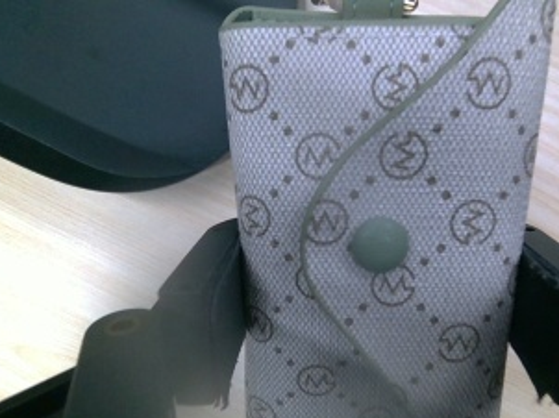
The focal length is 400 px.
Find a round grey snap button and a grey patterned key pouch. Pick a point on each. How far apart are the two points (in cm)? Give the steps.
Round grey snap button: at (380, 241), depth ≈ 7.1 cm
Grey patterned key pouch: at (385, 102), depth ≈ 6.6 cm
Difference in the image plane ≈ 2.3 cm
Depth difference = 7.1 − 6.6 = 0.5 cm
Distance = √(difference in the image plane² + depth difference²) = √(2.3² + 0.5²) = 2.4 cm
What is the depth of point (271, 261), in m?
0.076
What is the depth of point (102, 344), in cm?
6.0
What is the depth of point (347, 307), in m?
0.076
